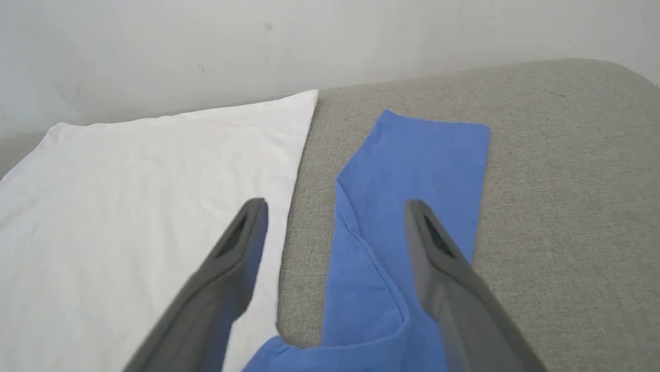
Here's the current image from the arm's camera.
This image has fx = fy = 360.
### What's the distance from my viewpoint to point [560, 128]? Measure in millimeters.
319

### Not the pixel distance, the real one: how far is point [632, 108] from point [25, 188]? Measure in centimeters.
63.3

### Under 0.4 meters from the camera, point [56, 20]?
Nope

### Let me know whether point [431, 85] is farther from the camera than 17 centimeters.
Yep

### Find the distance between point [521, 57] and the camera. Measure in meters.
0.531

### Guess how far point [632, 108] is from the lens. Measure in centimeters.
33.2

